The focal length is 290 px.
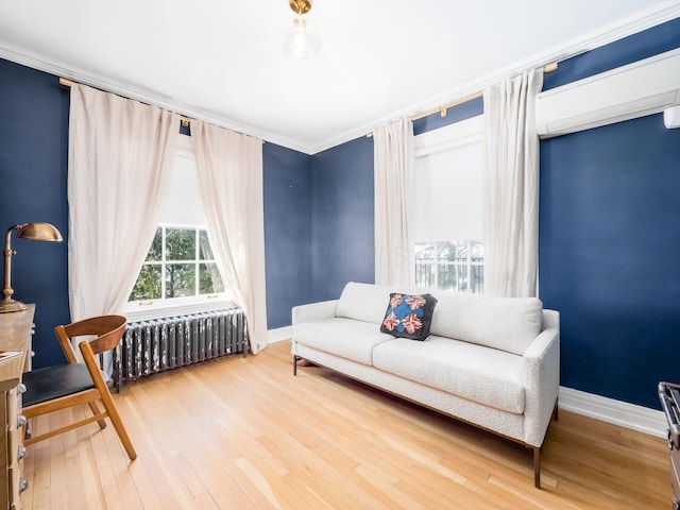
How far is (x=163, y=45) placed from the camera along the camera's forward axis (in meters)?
2.26

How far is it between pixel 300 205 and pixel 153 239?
198 cm

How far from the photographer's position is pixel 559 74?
93.6 inches

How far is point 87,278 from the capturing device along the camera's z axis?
2.62 m

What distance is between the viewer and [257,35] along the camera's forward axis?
7.12 feet

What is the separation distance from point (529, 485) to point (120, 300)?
337cm

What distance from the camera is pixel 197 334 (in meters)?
3.10

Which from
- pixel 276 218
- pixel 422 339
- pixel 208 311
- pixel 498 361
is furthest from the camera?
pixel 276 218

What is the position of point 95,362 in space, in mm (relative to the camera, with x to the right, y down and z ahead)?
(-1404, 618, 1689)

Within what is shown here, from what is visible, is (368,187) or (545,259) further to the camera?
(368,187)

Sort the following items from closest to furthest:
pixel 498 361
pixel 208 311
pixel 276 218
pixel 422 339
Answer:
pixel 498 361 < pixel 422 339 < pixel 208 311 < pixel 276 218

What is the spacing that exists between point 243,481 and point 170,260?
2.49 m

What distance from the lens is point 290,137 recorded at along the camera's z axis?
13.7ft

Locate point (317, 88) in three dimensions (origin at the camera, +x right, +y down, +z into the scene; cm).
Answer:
(-22, -163, 290)

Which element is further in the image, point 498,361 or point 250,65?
point 250,65

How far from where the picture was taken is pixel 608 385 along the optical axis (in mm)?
2186

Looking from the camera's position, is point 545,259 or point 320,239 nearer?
point 545,259

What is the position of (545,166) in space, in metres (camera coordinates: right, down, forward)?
(1.71, -0.74, 2.45)

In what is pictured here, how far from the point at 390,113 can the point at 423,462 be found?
10.9 ft

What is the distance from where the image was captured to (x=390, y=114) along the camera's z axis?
3434 mm

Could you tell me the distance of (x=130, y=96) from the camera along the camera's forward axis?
2.87 meters

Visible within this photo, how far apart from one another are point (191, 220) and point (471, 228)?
3027 mm

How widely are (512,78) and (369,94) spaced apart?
1287 mm
